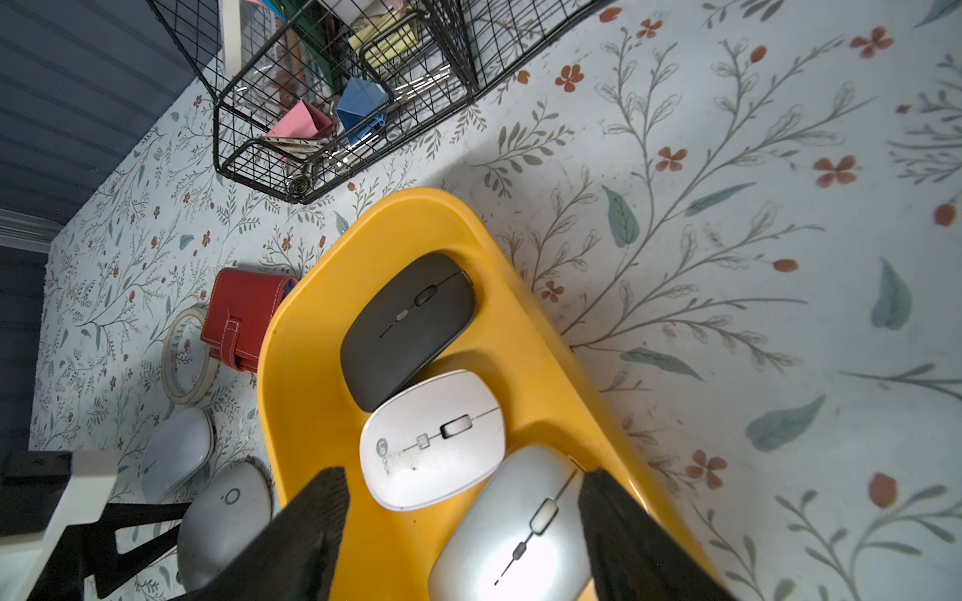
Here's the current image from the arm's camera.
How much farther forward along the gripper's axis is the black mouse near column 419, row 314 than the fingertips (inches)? 4 inches
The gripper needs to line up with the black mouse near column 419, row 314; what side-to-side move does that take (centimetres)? left: 3 centimetres
